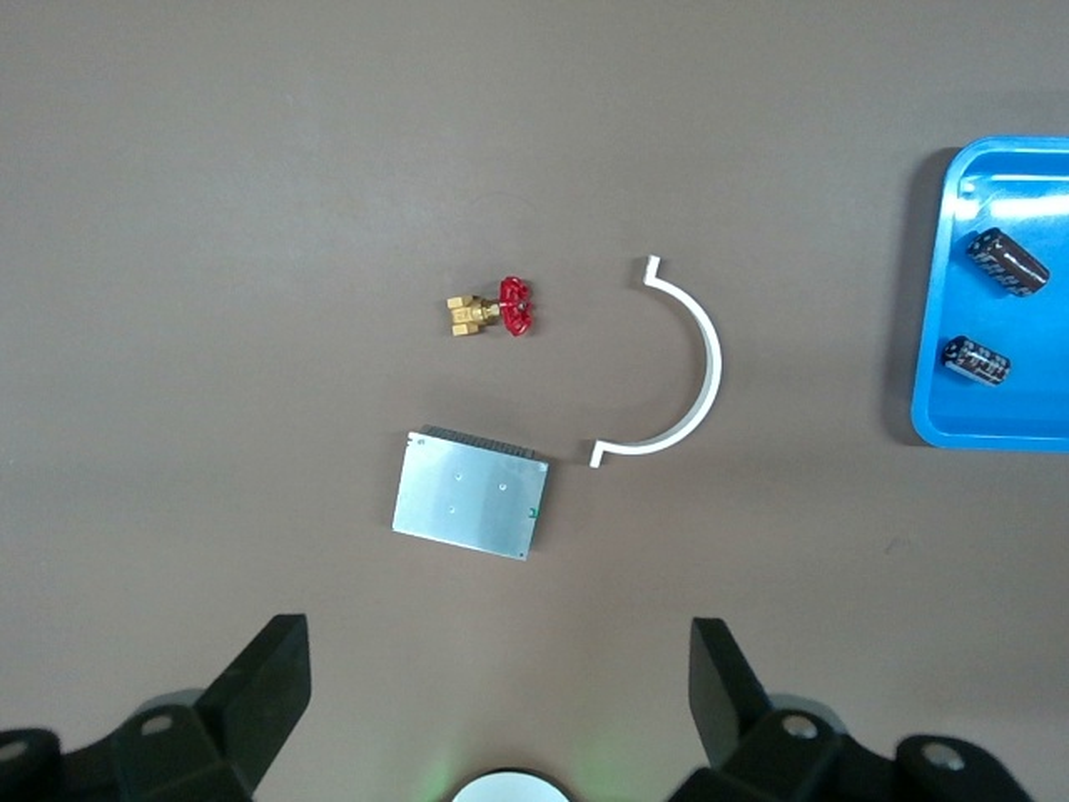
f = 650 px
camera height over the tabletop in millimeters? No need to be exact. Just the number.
602

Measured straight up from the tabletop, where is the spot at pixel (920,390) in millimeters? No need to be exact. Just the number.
31

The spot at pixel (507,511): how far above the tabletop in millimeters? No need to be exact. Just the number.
35

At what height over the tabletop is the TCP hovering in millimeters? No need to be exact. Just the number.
453

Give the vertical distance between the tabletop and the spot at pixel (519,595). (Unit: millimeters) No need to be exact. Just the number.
0

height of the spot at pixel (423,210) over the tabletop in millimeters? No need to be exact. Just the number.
0

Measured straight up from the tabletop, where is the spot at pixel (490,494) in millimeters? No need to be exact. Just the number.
35

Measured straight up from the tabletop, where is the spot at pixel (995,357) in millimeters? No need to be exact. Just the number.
24

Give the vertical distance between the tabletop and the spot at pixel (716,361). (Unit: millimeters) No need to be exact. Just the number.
23

